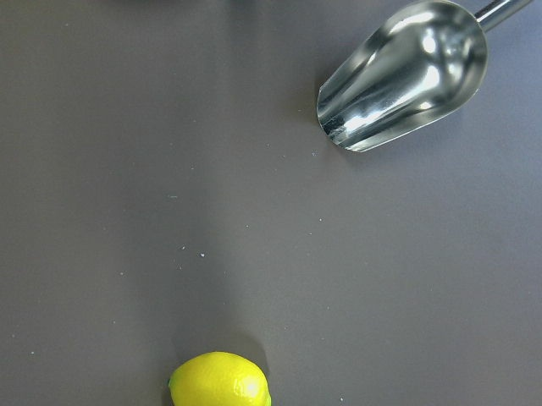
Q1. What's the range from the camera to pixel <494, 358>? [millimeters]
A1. 381

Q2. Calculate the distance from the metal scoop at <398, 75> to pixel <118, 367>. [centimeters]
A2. 37.6

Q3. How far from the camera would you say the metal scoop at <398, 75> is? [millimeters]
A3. 336

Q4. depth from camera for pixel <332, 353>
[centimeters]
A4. 38.0

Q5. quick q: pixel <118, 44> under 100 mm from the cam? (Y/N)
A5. N

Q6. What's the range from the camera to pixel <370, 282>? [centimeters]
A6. 37.6

